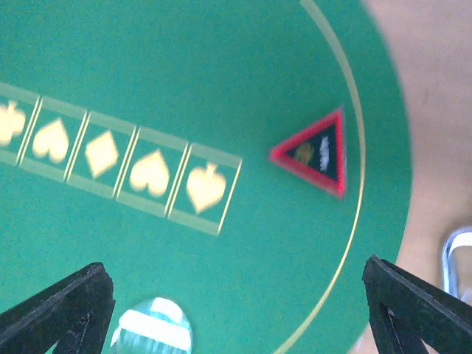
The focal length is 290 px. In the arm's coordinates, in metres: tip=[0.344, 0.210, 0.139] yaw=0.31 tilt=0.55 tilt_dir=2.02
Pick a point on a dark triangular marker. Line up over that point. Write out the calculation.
Dark triangular marker: at (313, 154)
Spot straight below the gripper: (253, 235)
Error right in the picture ≈ 0.046 m
Error up in the picture ≈ 0.060 m
Picture right, in the arm's axes = (cos(yaw), sin(yaw)) = (cos(0.31), sin(0.31)) = (0.952, 0.305)
Picture up, in the arm's axes = (-sin(yaw), cos(yaw)) = (-0.305, 0.952)
Move = error right × picture right + error up × picture up = 0.046 × (0.952, 0.305) + 0.060 × (-0.305, 0.952) = (0.025, 0.071) m
Goal = tip + move = (0.344, 0.210) + (0.025, 0.071) = (0.369, 0.281) m
Distance to move = √(0.025² + 0.071²) = 0.075 m
Already lined up (within 0.02 m)? 0.075 ≥ 0.02, so no
